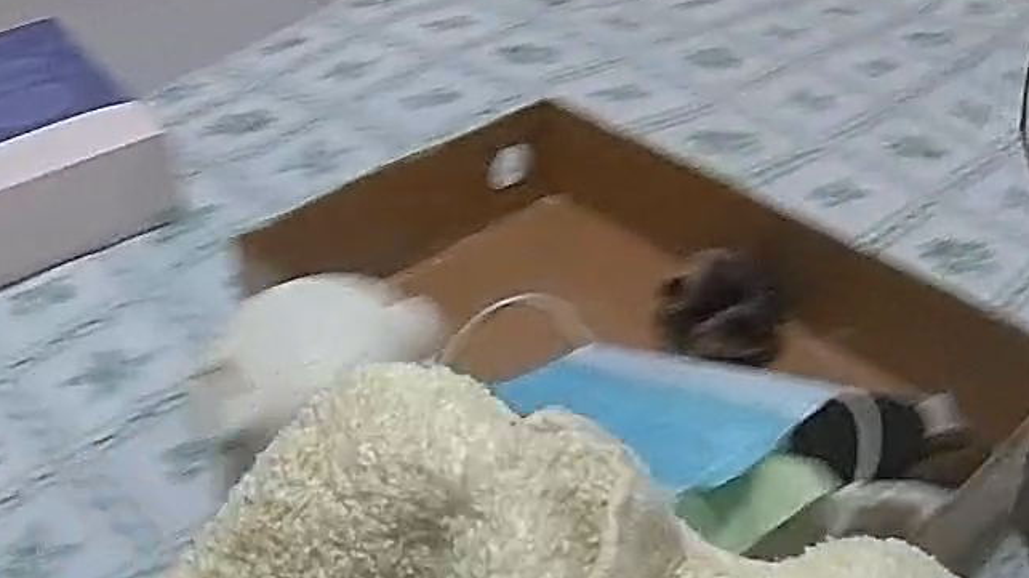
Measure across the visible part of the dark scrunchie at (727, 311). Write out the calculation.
Actual span ≈ 6.5 cm
Edge pixels: (657, 294), (788, 319)
Span in pixels = √((788 − 657)² + (319 − 294)²) = 133 px
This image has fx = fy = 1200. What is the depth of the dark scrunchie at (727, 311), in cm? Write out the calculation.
Distance = focal length × actual span ÷ span in pixels = 1200 × 6.5 ÷ 133 = 58.6 cm
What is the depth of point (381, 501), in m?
0.144
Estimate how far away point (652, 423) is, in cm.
46.0
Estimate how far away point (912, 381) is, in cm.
56.0
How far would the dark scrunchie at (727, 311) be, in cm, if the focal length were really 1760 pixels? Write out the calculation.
Distance = focal length × actual span ÷ span in pixels = 1760 × 6.5 ÷ 133 = 86.0 cm
